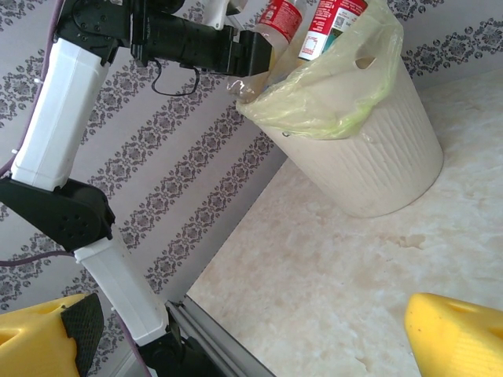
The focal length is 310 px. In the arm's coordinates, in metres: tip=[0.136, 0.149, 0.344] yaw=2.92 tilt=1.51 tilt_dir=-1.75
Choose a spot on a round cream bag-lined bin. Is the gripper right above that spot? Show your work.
Round cream bag-lined bin: pixel (374, 172)
Going straight down, the gripper lands: below the image
Gap right in the image: about 0.063 m
Gap up in the image: about 0.371 m
Image right, in the arm's axes = (cos(yaw), sin(yaw)) = (cos(2.92), sin(2.92)) = (-0.976, 0.220)
Image up, in the arm's axes = (-sin(yaw), cos(yaw)) = (-0.220, -0.976)
Move = gap right * image right + gap up * image up = 0.063 * (-0.976, 0.220) + 0.371 * (-0.220, -0.976) = (-0.143, -0.348) m
New position = tip + move = (0.136, 0.149) + (-0.143, -0.348) = (-0.007, -0.199) m
Length of the move = sqrt((-0.143)^2 + (-0.348)^2) = 0.376 m
Lined up (within 0.02 m)? 0.376 >= 0.02, so no
